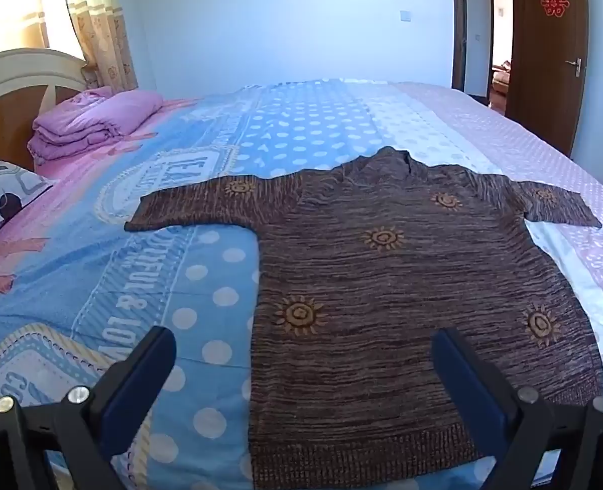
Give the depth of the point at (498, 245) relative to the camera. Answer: 36.2 centimetres.
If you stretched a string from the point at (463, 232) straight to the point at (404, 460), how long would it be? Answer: 30.7 centimetres.
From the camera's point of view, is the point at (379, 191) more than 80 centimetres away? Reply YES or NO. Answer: NO.
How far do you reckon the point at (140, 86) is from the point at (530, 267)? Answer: 233.4 centimetres.
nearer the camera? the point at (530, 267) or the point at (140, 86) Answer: The point at (530, 267).
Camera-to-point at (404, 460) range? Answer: 19.4 centimetres.
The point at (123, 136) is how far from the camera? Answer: 89.9 centimetres.
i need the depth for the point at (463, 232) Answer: 38.7 centimetres.
